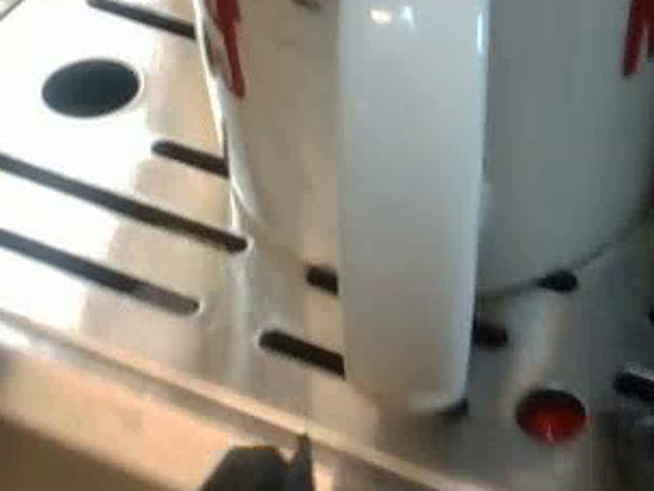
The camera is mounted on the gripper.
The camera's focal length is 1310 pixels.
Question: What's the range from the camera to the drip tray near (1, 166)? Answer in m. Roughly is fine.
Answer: 0.26 meters.

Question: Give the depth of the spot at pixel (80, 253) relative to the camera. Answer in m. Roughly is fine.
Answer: 0.24 meters.

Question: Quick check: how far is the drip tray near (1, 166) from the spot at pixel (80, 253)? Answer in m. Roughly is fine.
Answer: 0.03 meters.

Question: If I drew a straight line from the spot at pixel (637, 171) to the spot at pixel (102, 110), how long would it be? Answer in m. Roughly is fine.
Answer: 0.11 meters.

